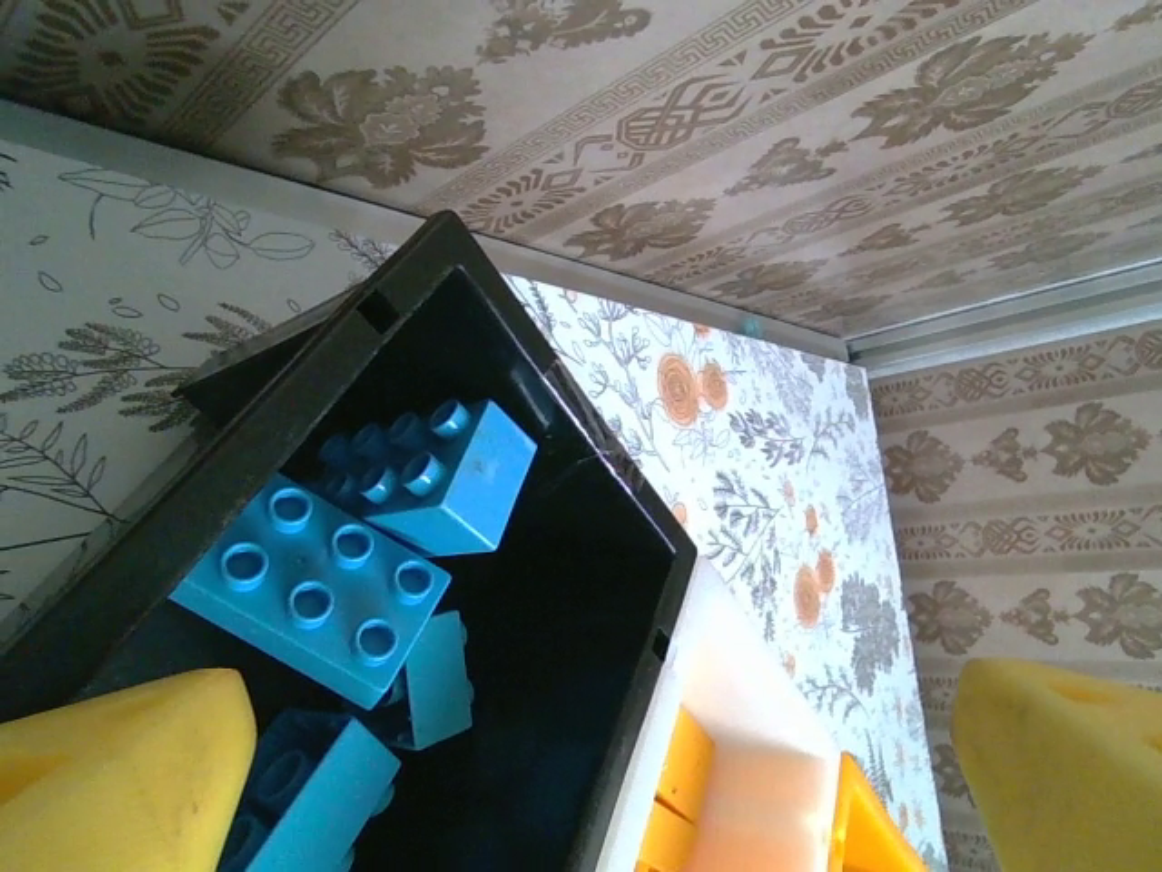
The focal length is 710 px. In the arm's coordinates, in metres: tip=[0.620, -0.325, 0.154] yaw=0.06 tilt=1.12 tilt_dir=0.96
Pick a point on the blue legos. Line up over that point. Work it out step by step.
Blue legos: pixel (329, 589)
Going straight down, the gripper lands at: (187, 690)
Offset right in the image ≈ 0.007 m
Offset up in the image ≈ 0.021 m
Image right, in the arm's axes = (cos(yaw), sin(yaw)) = (cos(0.06), sin(0.06)) = (0.998, 0.060)
Image up, in the arm's axes = (-sin(yaw), cos(yaw)) = (-0.060, 0.998)
Move = offset right * image right + offset up * image up = 0.007 * (0.998, 0.060) + 0.021 * (-0.060, 0.998) = (0.006, 0.021) m
New position = tip + move = (0.620, -0.325) + (0.006, 0.021) = (0.626, -0.304) m
Distance to move = sqrt(0.006^2 + 0.021^2) = 0.022 m
Lined up already (within 0.02 m)? 0.022 >= 0.02, so no
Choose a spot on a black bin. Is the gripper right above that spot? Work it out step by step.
Black bin: pixel (645, 687)
Going straight down, the gripper lands at: (187, 690)
Offset right in the image ≈ 0.079 m
Offset up in the image ≈ -0.001 m
Image right, in the arm's axes = (cos(yaw), sin(yaw)) = (cos(0.06), sin(0.06)) = (0.998, 0.060)
Image up, in the arm's axes = (-sin(yaw), cos(yaw)) = (-0.060, 0.998)
Move = offset right * image right + offset up * image up = 0.079 * (0.998, 0.060) + (-0.001) * (-0.060, 0.998) = (0.079, 0.004) m
New position = tip + move = (0.620, -0.325) + (0.079, 0.004) = (0.699, -0.321) m
Distance to move = sqrt(0.079^2 + 0.004^2) = 0.079 m
Lined up (within 0.02 m)? 0.079 >= 0.02, so no
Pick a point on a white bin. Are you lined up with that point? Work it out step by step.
White bin: pixel (754, 698)
Going straight down, the gripper lands at: (187, 690)
Offset right in the image ≈ 0.161 m
Offset up in the image ≈ -0.006 m
Image right, in the arm's axes = (cos(yaw), sin(yaw)) = (cos(0.06), sin(0.06)) = (0.998, 0.060)
Image up, in the arm's axes = (-sin(yaw), cos(yaw)) = (-0.060, 0.998)
Move = offset right * image right + offset up * image up = 0.161 * (0.998, 0.060) + (-0.006) * (-0.060, 0.998) = (0.161, 0.004) m
New position = tip + move = (0.620, -0.325) + (0.161, 0.004) = (0.781, -0.321) m
Distance to move = sqrt(0.161^2 + 0.004^2) = 0.161 m
Lined up (within 0.02 m)? 0.161 >= 0.02, so no
